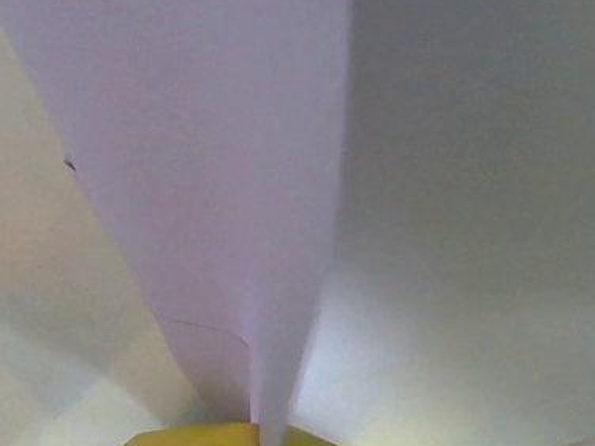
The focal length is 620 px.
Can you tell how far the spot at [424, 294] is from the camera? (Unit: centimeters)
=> Around 9.9 cm.
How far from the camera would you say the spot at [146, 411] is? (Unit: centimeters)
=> The camera is 19.4 cm from the spot at [146, 411].
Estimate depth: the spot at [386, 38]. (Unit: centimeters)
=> I'd say 7.7 cm.
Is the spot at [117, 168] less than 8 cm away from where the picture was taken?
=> nope
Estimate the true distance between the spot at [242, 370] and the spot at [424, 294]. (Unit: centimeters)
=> ~6.0 cm
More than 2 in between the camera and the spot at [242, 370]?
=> yep
